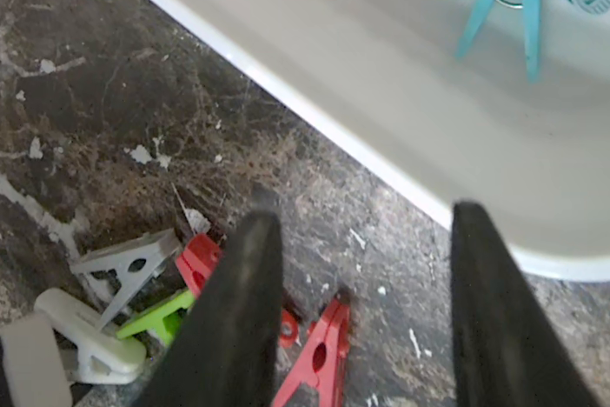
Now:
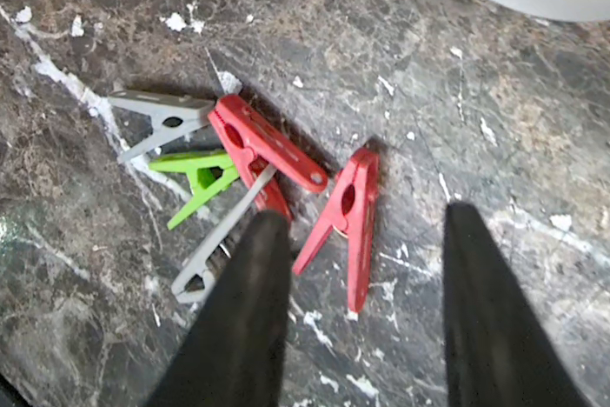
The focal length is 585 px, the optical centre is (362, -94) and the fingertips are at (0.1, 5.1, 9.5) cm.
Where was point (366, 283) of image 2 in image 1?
out of view
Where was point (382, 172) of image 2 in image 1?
[353, 323]
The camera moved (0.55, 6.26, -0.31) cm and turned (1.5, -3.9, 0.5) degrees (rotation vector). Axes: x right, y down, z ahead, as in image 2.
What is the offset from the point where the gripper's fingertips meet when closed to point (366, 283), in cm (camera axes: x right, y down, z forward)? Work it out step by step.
Same point in image 1: out of view, so can't triangulate
Estimated depth ≈ 22.9 cm
Right of the camera ≈ 0.2 cm
Down from the camera ≈ 13.8 cm
Offset = (right, down, depth) − fingertips = (0.2, 13.8, 22.9) − (0.1, 5.1, 9.5) = (0.1, 8.7, 13.4) cm
Between the fingers? no
